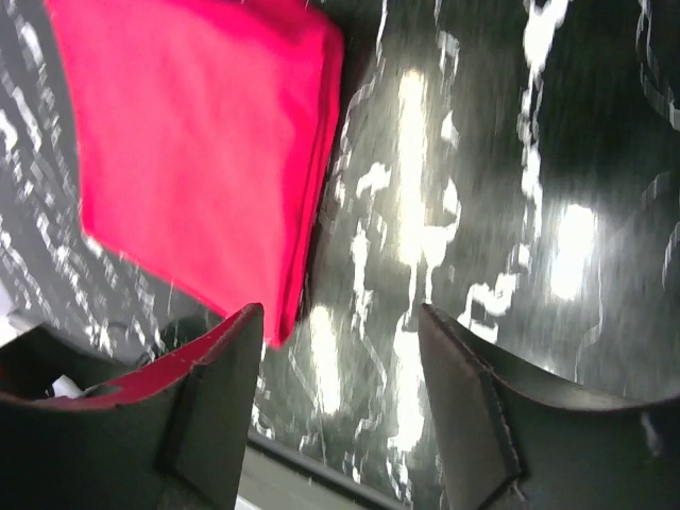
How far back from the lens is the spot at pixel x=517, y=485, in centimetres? I'd estimate 6.7 cm.
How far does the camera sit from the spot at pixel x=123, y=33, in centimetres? Estimated at 23.8 cm.
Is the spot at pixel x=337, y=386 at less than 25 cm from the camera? No.
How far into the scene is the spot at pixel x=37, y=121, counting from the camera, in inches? 14.7 in or so.
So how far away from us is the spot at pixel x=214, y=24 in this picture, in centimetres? Depth: 19.5 cm.
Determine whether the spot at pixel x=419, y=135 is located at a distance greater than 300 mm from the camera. No.
